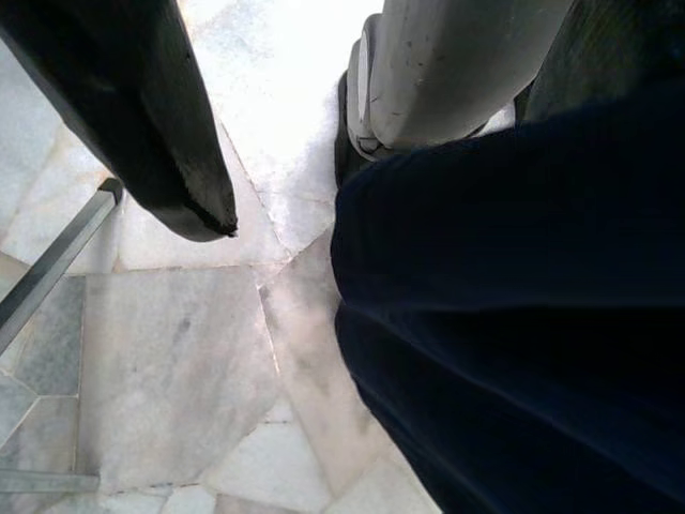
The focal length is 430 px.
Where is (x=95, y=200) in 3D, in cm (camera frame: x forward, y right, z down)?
(54.0, -31.7, -8.4)

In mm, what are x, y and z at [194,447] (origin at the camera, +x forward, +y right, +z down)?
(616, -217, 262)

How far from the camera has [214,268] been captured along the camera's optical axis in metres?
0.598

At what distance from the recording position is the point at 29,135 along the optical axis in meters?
0.558

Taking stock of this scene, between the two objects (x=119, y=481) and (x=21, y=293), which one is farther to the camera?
(x=119, y=481)

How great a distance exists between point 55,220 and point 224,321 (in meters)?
0.263

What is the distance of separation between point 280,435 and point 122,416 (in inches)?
8.93

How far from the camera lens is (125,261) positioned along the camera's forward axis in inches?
23.03

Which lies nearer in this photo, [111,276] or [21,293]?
[21,293]

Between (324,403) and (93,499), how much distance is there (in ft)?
1.175

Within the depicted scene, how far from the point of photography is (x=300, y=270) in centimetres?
60.8

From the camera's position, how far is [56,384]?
23.21 inches

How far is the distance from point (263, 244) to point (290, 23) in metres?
0.308

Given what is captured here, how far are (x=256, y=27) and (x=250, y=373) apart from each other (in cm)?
48.2

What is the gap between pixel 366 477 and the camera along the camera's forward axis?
63.6 centimetres

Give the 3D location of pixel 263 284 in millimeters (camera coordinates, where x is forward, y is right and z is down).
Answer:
(605, -113, 26)

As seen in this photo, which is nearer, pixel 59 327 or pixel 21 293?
pixel 21 293

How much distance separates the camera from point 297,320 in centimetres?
61.3

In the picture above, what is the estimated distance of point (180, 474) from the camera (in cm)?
61.7

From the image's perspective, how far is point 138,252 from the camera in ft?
1.922

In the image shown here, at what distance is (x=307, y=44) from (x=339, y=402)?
1.674 ft
